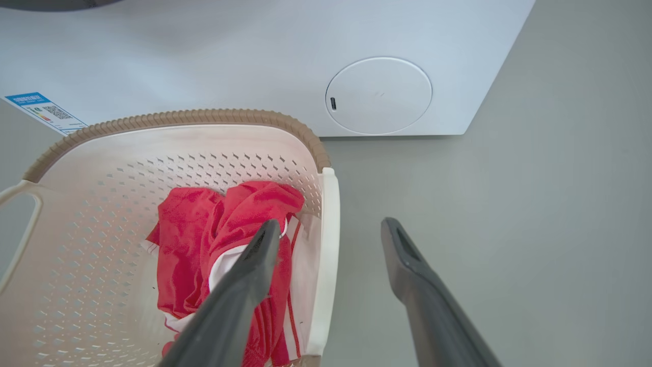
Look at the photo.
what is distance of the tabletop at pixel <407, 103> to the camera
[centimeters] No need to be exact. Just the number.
not in the image
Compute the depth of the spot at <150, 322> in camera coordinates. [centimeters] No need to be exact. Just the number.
29
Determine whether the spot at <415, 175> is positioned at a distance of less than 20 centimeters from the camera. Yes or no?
no
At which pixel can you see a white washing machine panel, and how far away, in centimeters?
<254, 50>, 26 centimeters
